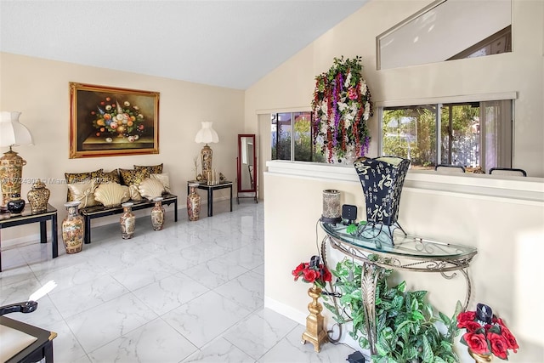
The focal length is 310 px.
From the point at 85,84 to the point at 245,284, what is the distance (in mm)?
4096

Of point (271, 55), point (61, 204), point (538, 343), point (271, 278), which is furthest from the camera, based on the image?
point (271, 55)

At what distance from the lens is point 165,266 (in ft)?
11.8

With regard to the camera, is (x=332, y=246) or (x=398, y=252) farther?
(x=332, y=246)

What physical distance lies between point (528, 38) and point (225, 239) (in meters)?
5.04

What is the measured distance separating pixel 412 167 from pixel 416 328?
4245 mm

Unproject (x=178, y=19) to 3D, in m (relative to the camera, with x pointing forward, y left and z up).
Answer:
(4.27, 1.30, 2.25)

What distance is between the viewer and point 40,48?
4.16 meters

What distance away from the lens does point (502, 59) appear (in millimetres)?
4320

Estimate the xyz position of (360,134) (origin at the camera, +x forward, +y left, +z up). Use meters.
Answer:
(5.23, -1.52, 0.80)

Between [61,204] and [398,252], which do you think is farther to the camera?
[61,204]

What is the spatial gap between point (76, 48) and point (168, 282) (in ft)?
11.7

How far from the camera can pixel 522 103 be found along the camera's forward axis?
4.22m

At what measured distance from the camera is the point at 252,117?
7.51 metres

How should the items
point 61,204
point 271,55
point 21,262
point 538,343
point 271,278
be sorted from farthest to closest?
point 271,55 > point 61,204 > point 21,262 > point 271,278 > point 538,343

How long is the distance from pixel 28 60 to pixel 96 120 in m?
1.14

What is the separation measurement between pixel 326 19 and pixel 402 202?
4.66 metres

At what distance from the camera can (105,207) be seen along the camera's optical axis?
4.58 m

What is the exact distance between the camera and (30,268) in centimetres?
353

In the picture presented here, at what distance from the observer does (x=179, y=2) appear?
12.9 feet

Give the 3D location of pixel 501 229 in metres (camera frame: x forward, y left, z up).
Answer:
(1.51, -1.13, -0.23)

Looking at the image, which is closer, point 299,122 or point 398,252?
point 398,252

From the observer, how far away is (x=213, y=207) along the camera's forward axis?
21.7 ft
